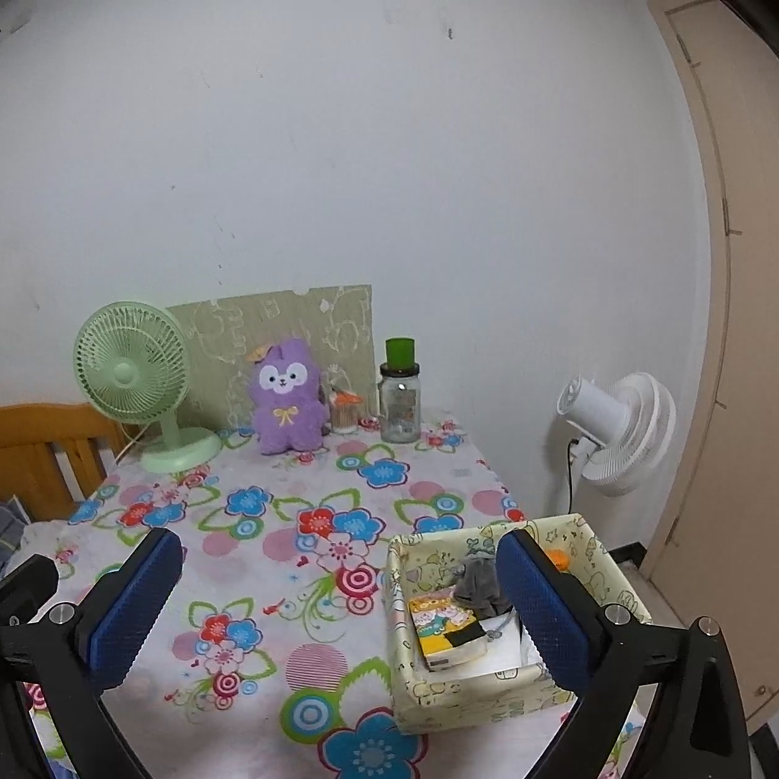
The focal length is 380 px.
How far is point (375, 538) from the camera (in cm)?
46.4
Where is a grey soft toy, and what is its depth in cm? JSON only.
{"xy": [476, 590], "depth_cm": 26.9}
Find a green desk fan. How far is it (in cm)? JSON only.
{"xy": [130, 350], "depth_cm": 52.6}
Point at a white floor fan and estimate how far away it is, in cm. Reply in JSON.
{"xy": [624, 422], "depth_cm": 63.9}
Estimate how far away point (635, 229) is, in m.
0.655
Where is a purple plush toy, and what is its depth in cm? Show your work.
Position in the image: (284, 386)
Edges: (252, 399), (318, 393)
Span in pixels = √((318 − 252)² + (399 − 393)²) = 66 px
Physical span ≈ 12.4 cm
Distance from the camera = focal length × physical span / span in pixels = 380 × 12.4 / 66 = 71.4 cm
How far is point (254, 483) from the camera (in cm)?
61.0
